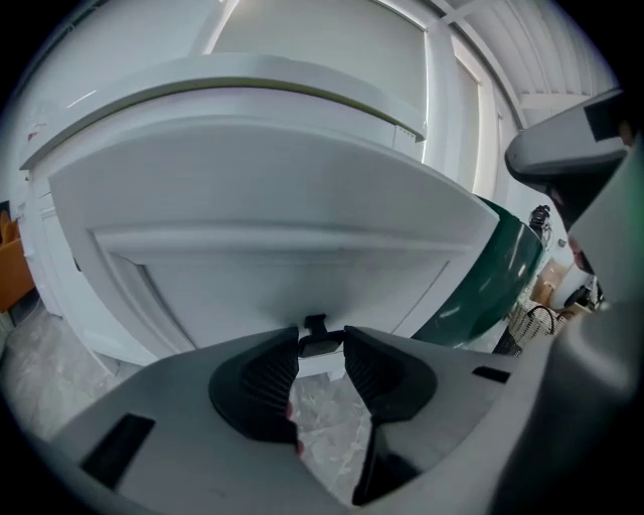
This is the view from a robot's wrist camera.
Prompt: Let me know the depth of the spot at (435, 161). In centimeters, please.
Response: 82.4 cm

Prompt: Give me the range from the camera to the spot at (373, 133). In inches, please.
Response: 7.3 in

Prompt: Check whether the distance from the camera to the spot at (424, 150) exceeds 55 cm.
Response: Yep

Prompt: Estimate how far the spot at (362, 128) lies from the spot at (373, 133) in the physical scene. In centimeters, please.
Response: 2.0 cm

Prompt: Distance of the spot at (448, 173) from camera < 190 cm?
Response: Yep

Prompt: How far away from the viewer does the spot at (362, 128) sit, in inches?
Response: 7.1 in

